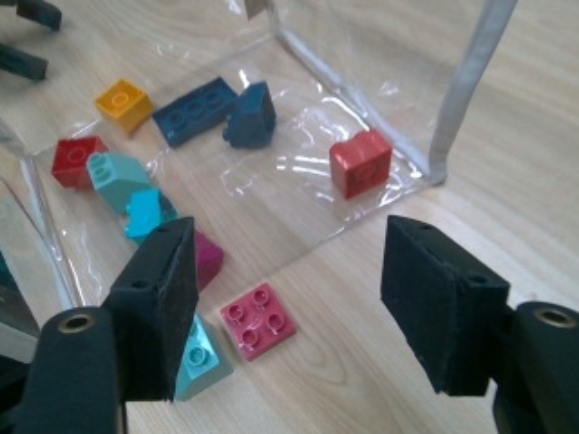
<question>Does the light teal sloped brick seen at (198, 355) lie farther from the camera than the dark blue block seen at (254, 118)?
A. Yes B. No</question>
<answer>B.</answer>
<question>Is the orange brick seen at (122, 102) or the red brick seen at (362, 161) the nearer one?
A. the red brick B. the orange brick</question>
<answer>A.</answer>
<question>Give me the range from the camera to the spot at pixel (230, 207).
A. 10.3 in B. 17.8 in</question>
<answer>A.</answer>
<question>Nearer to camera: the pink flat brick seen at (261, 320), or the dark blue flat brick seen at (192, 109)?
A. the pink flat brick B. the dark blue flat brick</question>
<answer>A.</answer>
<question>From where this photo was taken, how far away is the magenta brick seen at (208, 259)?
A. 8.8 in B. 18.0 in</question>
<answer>A.</answer>
